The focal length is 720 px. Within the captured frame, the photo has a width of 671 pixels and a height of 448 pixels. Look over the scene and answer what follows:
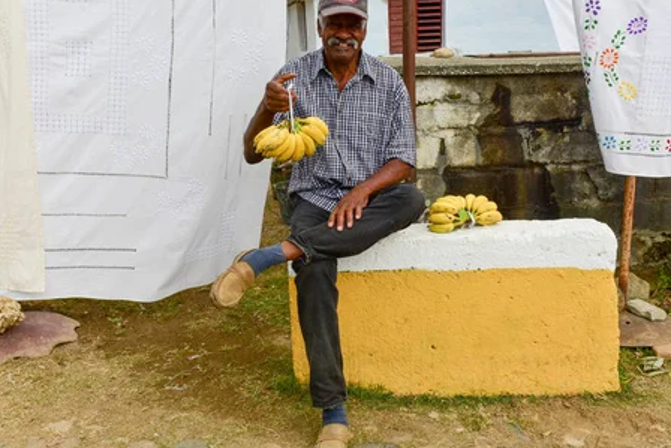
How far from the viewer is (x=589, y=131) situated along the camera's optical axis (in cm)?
426

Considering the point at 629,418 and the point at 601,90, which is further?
the point at 601,90

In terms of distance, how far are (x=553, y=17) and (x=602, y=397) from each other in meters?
4.92

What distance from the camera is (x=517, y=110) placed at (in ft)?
13.8

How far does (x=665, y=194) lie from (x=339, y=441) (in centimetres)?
281

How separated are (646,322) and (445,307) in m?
1.39

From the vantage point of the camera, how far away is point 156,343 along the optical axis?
3910mm

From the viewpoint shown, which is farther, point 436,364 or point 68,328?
point 68,328

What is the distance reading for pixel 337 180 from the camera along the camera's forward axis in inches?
121

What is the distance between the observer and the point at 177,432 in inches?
116

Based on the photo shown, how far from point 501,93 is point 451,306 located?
1.63 m

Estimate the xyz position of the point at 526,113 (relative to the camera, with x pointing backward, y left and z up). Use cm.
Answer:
(-422, -113, 65)

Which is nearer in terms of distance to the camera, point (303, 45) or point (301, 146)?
point (301, 146)

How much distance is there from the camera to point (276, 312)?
4.20 metres

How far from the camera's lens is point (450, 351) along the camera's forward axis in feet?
10.3

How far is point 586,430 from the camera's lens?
2.92m

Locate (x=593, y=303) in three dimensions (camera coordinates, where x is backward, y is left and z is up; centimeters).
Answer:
(-309, -111, -34)

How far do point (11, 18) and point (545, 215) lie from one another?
3.09 meters

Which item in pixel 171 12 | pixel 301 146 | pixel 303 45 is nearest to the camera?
pixel 301 146

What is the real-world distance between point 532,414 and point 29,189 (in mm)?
2504

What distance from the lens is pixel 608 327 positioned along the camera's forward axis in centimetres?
312

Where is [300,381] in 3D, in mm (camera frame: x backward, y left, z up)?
(-3238, 156, -700)

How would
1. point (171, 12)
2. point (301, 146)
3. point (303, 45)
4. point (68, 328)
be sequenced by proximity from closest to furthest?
point (301, 146) < point (171, 12) < point (68, 328) < point (303, 45)
